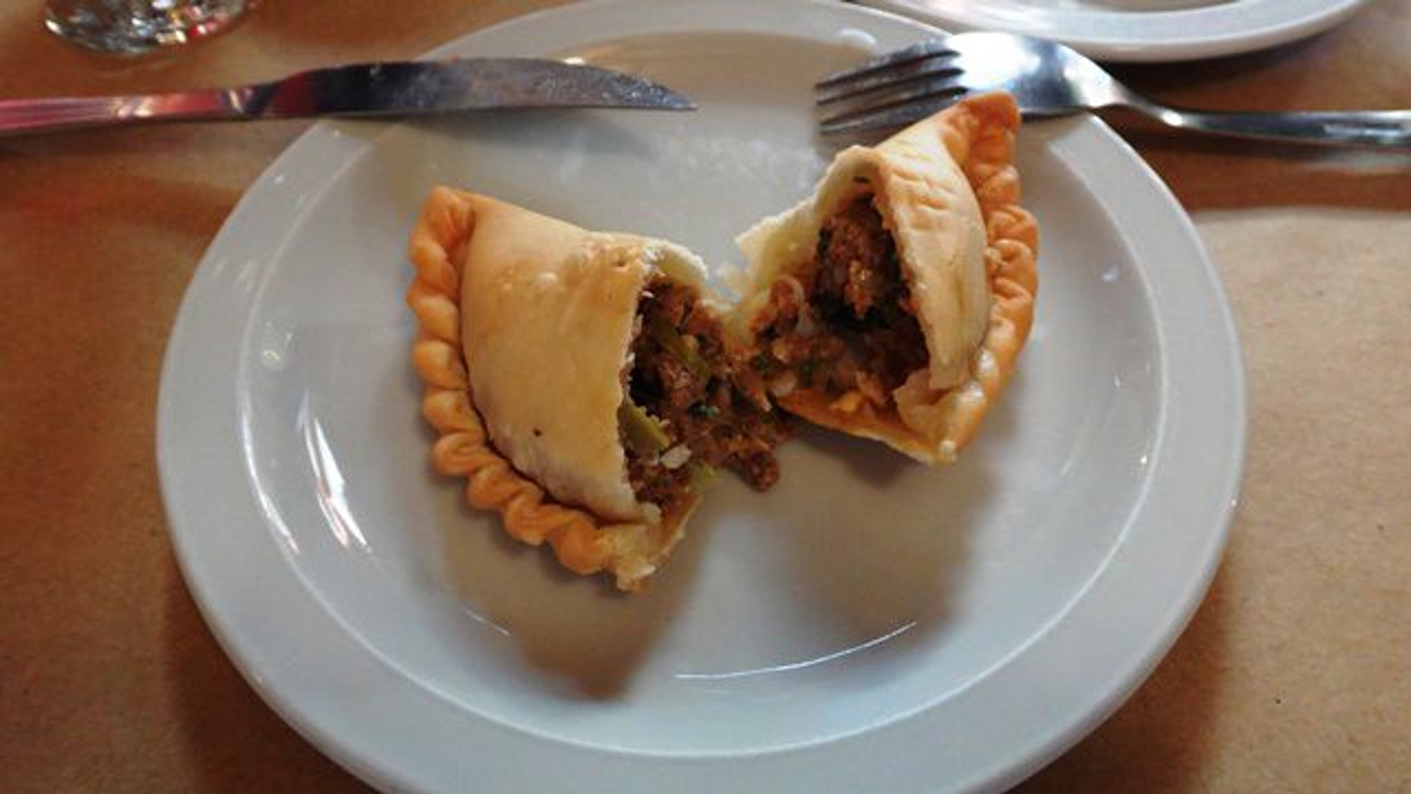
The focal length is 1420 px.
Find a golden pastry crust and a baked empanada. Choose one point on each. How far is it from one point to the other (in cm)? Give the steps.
Golden pastry crust: pixel (472, 431), depth ≈ 30.5 cm
Baked empanada: pixel (576, 382), depth ≈ 29.2 cm
Difference in the image plane ≈ 2.6 cm
Depth difference = 30.5 − 29.2 = 1.3 cm
Straight-line distance = √(difference in the image plane² + depth difference²) = √(2.6² + 1.3²) = 2.9 cm
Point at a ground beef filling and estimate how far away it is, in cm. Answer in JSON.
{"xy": [691, 402], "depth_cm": 31.0}
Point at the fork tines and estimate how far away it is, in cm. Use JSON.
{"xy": [889, 89], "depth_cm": 35.7}
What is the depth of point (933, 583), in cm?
29.3
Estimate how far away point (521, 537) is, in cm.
28.9
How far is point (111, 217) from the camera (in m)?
0.36
